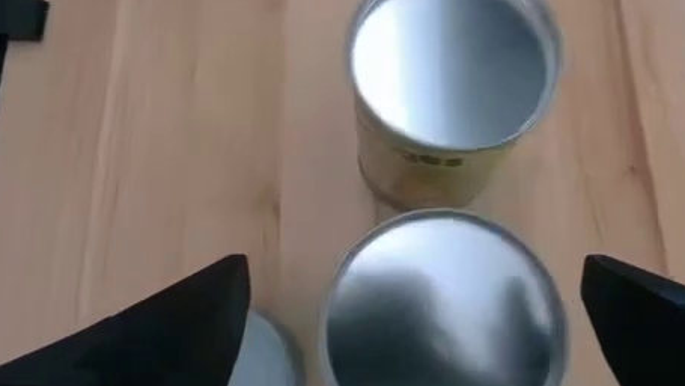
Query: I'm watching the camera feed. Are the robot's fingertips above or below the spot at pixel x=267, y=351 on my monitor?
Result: Above.
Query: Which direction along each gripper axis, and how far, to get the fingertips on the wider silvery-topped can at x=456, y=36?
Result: 1 cm to the right / 5 cm up / 6 cm forward.
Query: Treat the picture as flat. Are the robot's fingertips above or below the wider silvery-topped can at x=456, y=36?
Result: Below.
